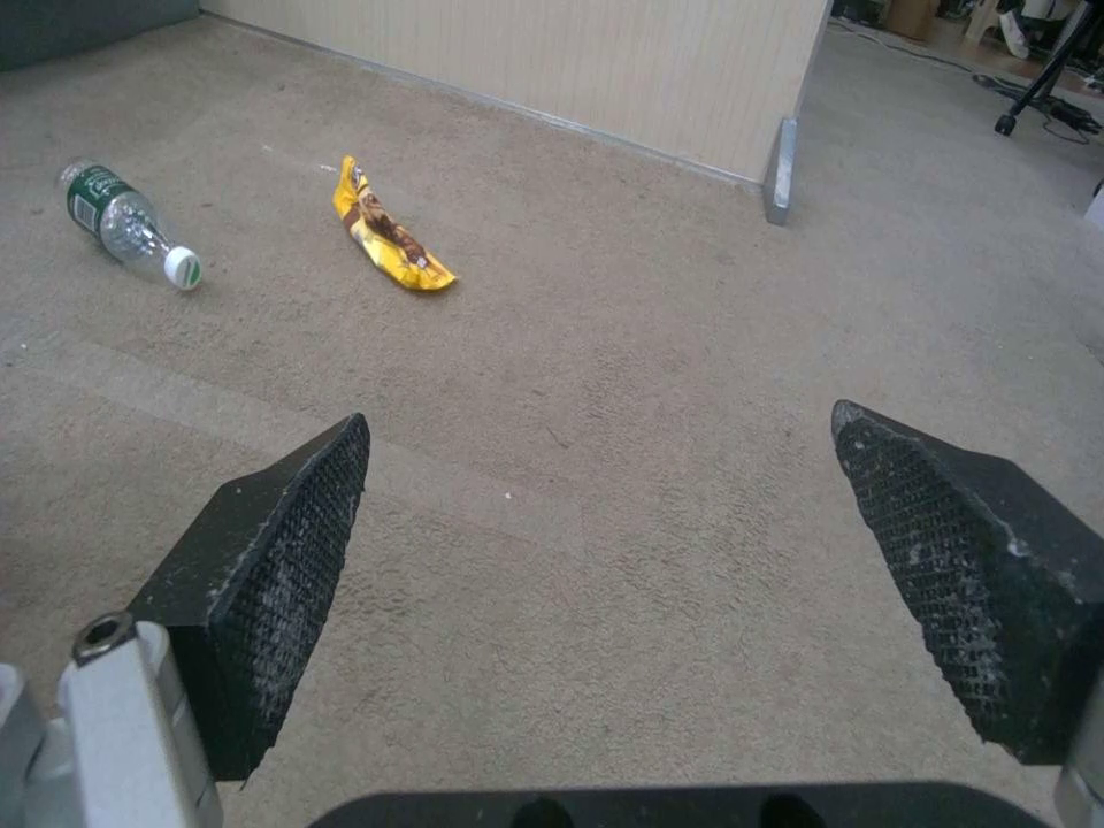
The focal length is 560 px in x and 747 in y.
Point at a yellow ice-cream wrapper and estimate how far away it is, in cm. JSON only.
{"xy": [385, 239], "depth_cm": 70.9}
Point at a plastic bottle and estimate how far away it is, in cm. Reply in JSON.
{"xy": [105, 205], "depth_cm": 57.8}
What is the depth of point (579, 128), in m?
1.169
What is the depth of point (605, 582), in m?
0.477
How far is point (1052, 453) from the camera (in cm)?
74.7
